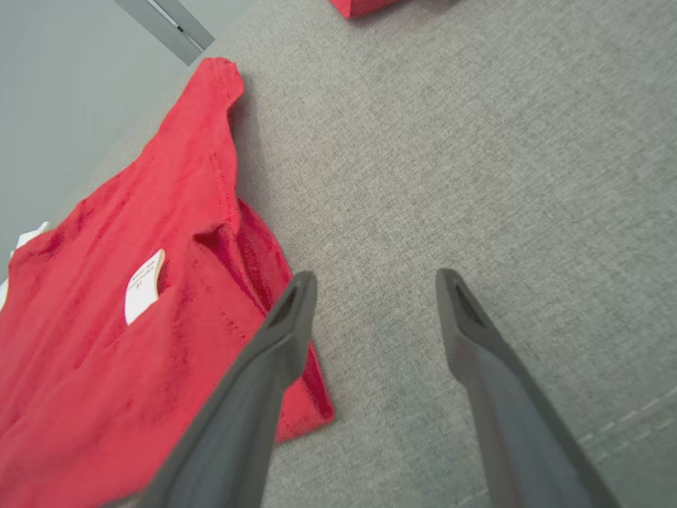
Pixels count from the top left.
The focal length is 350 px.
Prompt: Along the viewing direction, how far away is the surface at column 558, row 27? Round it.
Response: It's about 12cm away.

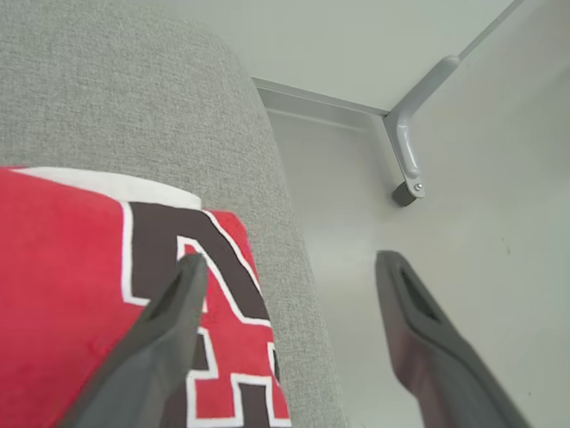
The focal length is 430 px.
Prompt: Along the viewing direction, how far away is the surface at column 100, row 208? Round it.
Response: It's about 16cm away.

